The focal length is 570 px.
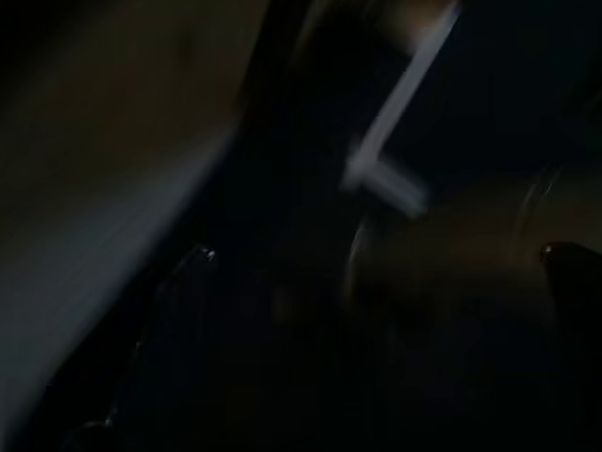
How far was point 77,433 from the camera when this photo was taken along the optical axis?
67mm

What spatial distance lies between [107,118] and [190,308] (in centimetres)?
86.0

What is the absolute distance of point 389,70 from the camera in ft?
3.277

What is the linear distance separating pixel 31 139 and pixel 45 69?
110mm

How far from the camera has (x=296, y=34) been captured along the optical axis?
719 millimetres

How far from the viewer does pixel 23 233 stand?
0.838 metres

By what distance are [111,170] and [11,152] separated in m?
0.146

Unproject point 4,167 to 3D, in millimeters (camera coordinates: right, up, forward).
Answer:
(-436, 87, 852)

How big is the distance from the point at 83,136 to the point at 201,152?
0.586ft

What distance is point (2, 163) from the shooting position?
0.853 m

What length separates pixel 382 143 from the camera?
95.8cm

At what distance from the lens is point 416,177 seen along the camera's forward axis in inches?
35.59

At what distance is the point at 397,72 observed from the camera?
99.4cm

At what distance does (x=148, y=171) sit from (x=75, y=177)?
105mm

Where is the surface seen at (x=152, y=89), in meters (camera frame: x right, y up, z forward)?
(-0.234, 0.218, 0.900)

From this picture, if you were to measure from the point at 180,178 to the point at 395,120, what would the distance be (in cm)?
36.9

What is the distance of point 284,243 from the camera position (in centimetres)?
87.7

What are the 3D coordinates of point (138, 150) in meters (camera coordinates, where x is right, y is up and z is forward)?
(-0.251, 0.118, 0.890)
